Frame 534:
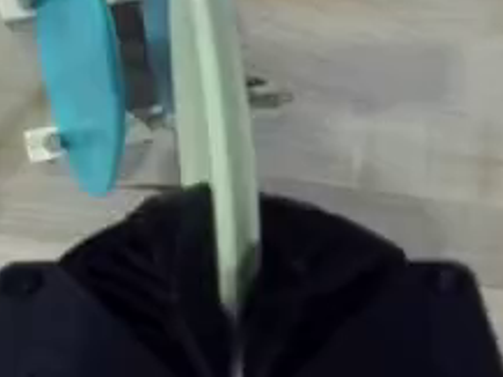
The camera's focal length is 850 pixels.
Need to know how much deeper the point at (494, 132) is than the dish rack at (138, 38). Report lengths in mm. 63 millimetres
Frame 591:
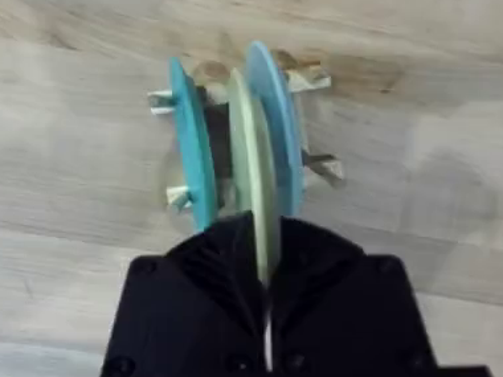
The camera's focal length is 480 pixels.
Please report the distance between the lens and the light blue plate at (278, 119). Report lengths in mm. 235 millimetres
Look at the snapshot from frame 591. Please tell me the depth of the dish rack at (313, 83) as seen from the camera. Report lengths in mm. 331 millimetres
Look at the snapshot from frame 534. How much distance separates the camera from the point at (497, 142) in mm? 472 millimetres
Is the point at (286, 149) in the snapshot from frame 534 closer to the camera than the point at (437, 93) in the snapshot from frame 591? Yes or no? no
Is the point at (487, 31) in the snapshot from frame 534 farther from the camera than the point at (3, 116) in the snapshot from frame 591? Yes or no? yes
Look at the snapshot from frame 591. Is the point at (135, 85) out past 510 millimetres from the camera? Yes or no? no
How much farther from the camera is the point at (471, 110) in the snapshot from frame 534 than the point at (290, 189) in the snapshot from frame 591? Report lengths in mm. 232 millimetres
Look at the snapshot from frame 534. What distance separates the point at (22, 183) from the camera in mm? 412 millimetres
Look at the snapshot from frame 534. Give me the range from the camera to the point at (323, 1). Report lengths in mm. 441 millimetres
